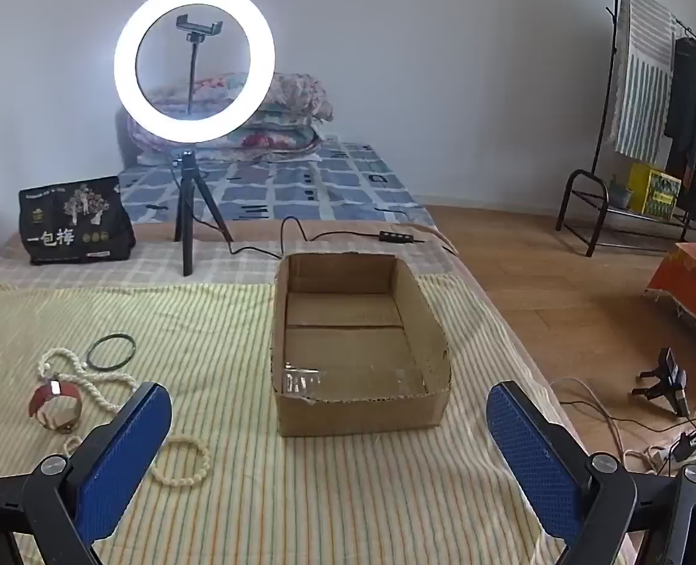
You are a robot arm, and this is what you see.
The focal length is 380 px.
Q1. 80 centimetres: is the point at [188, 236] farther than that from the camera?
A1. nope

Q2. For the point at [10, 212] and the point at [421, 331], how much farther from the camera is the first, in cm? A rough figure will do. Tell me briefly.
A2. About 15 centimetres.

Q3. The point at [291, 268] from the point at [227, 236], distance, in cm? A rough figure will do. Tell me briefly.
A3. I'd say 22 centimetres.

